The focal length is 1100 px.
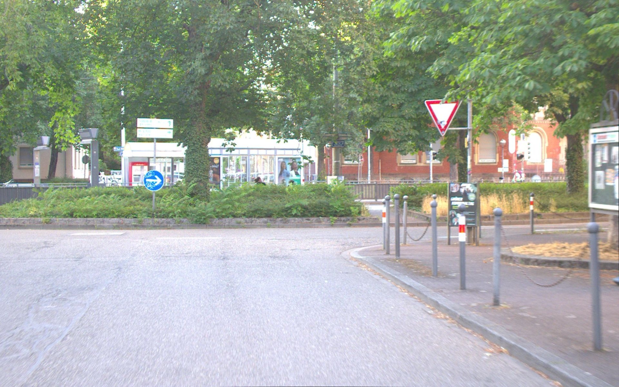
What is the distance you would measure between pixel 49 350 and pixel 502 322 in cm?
427

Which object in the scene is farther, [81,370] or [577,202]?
[577,202]

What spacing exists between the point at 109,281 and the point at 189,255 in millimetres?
4294

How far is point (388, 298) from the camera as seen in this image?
13.3 m

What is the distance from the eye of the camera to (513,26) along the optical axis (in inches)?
708

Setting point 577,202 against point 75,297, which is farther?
point 577,202

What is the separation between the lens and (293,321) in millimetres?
11096

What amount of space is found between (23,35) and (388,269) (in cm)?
1695

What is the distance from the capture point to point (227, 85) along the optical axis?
35854 millimetres

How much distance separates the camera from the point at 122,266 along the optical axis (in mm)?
16881

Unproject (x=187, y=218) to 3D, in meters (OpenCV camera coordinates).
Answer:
(-3.38, 0.81, 31.01)

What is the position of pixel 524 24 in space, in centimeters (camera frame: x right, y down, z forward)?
(314, -238, 1599)

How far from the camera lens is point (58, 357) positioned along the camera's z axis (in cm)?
879

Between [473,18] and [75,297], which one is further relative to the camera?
[473,18]

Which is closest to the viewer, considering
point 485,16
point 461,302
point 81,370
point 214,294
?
point 81,370

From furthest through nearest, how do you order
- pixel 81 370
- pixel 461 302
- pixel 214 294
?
pixel 214 294 > pixel 461 302 > pixel 81 370

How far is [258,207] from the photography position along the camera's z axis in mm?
31490

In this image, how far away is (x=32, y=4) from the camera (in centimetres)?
3254

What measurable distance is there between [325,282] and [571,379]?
7060 millimetres

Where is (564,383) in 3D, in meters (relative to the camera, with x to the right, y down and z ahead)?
(1.90, 1.43, 8.19)

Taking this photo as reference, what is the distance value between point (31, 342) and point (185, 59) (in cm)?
2896

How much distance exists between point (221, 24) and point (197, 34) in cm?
483

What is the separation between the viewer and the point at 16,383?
7703mm
